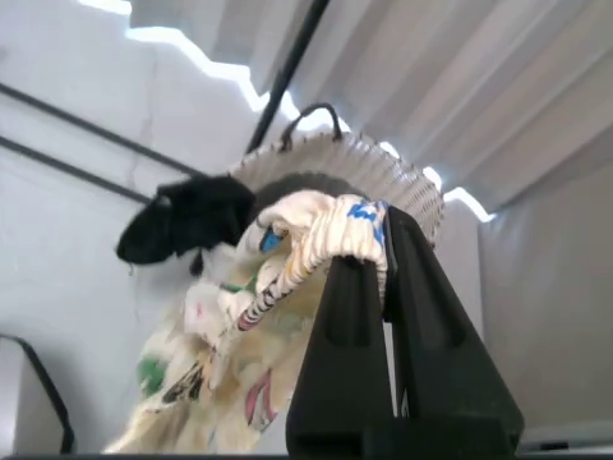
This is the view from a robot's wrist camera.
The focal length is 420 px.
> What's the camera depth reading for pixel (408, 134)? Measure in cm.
145.7
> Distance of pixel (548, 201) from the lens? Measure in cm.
139.7
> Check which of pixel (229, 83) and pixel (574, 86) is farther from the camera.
pixel (229, 83)
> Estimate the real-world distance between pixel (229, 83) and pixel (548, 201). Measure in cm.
118.4
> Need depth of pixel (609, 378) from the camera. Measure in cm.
97.5
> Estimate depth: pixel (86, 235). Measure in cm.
101.5
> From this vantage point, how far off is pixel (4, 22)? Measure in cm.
118.5
